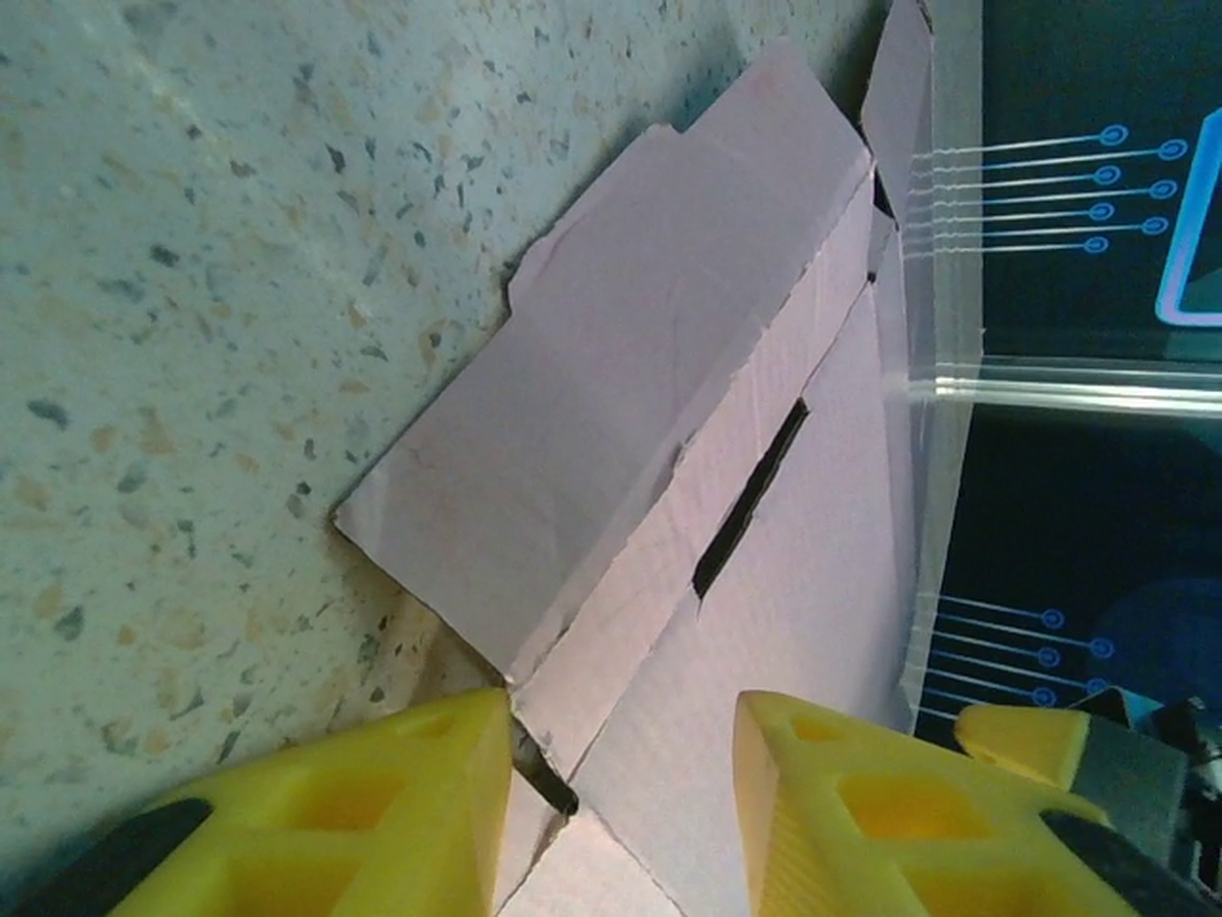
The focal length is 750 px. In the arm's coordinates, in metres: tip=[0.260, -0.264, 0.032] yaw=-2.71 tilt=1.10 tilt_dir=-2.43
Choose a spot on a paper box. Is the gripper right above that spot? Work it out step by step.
Paper box: pixel (652, 505)
Going straight down, the gripper lands at: (555, 709)
Error right in the picture ≈ 0.018 m
Error up in the picture ≈ 0.023 m
Picture right, in the arm's axes = (cos(yaw), sin(yaw)) = (cos(-2.71), sin(-2.71)) = (-0.908, -0.418)
Picture up, in the arm's axes = (-sin(yaw), cos(yaw)) = (0.418, -0.908)
Move = error right × picture right + error up × picture up = 0.018 × (-0.908, -0.418) + 0.023 × (0.418, -0.908) = (-0.007, -0.028) m
Goal = tip + move = (0.260, -0.264) + (-0.007, -0.028) = (0.253, -0.292) m
Length of the move = √((-0.007)² + (-0.028)²) = 0.029 m
Lined up (within 0.02 m)? 0.029 ≥ 0.02, so no
